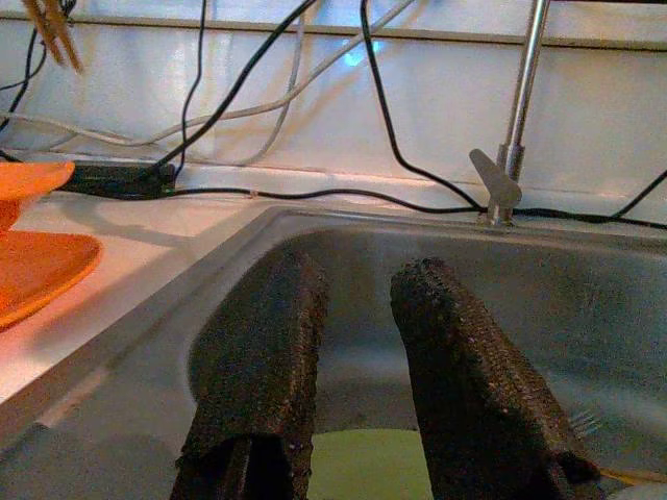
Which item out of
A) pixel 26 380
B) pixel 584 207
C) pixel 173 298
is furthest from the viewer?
pixel 584 207

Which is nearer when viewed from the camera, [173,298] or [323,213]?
[173,298]

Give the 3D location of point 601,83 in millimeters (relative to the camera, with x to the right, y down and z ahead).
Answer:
(306, -182, 470)

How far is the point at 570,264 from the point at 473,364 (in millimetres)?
434

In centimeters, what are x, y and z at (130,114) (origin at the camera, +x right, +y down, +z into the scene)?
(-25.9, -16.7, 53.4)

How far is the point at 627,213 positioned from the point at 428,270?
53.4 centimetres

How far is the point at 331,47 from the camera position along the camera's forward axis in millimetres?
483

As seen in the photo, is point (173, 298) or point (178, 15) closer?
point (173, 298)

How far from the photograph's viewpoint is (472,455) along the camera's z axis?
6.3cm

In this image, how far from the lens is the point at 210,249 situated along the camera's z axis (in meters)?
0.34

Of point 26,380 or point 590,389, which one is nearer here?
point 26,380

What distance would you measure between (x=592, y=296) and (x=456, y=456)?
1.481 ft

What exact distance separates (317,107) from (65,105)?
1.095 feet

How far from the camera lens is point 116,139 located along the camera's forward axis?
537 mm

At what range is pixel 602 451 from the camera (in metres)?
0.40

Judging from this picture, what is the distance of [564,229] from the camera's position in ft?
1.50

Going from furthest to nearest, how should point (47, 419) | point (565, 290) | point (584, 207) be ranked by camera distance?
point (584, 207)
point (565, 290)
point (47, 419)

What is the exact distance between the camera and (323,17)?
46.2 centimetres

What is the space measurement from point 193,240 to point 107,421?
0.23m

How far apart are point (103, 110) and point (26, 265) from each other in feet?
1.28

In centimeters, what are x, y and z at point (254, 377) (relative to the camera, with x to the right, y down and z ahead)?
(-1.2, 2.0, 6.2)

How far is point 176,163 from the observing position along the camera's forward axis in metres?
0.54

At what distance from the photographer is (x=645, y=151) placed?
0.49 m
